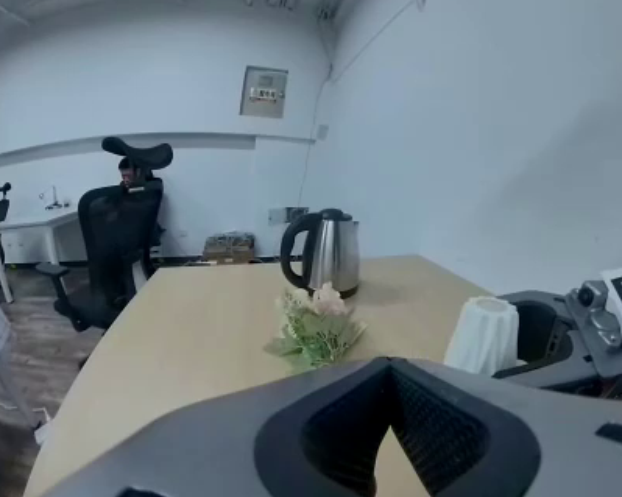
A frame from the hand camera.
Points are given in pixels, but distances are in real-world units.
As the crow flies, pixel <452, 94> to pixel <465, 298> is 75.2 cm.
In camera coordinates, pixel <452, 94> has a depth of 67.3 cm.
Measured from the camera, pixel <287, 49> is 215.2 cm away.
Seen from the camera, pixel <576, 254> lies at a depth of 31.3 cm.
